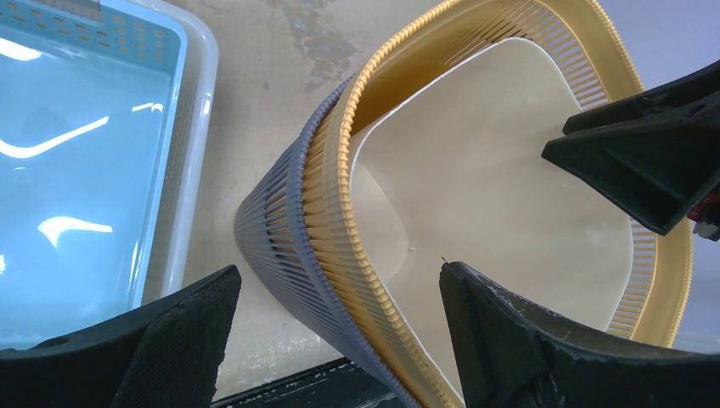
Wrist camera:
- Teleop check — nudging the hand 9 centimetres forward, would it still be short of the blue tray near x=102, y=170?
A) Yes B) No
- A
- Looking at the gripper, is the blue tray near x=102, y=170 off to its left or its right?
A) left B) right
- A
